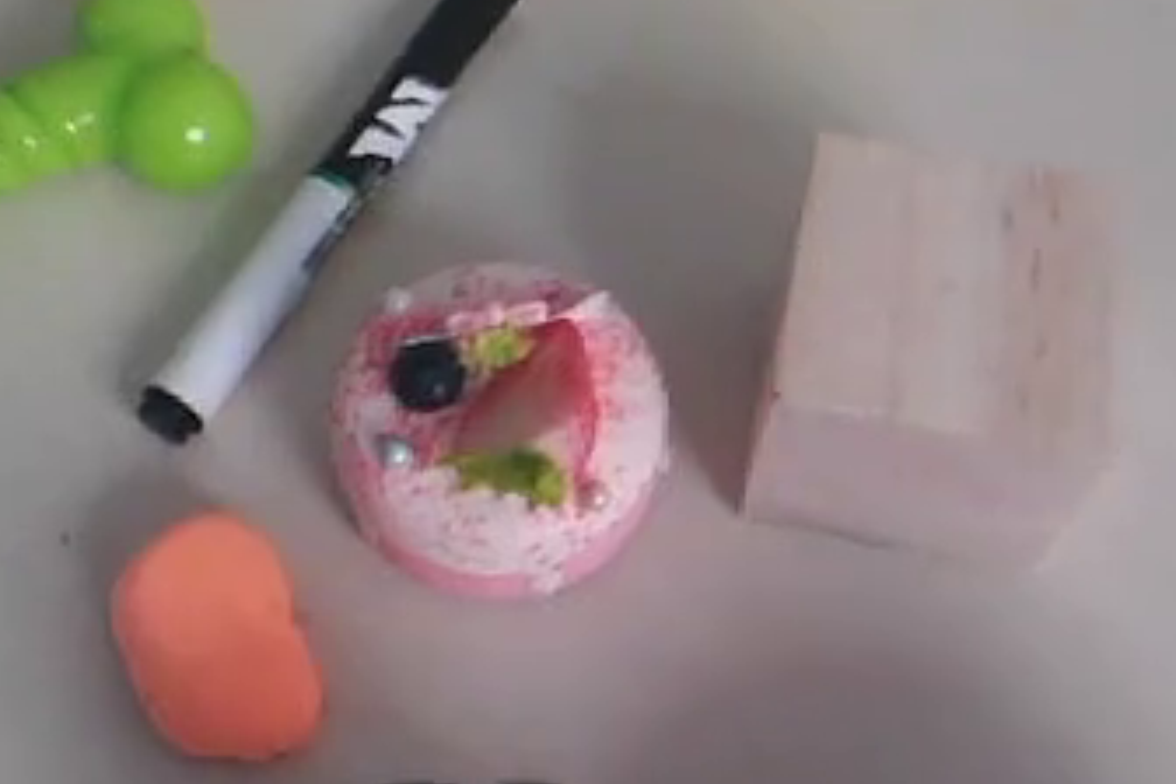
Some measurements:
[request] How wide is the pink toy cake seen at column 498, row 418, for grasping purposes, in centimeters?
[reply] roughly 6.6 cm
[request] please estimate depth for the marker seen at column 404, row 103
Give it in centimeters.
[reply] roughly 40.4 cm
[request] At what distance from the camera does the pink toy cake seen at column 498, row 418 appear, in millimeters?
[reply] roughly 327 mm
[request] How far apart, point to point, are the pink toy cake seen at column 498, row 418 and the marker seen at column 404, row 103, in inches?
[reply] roughly 4.3 in
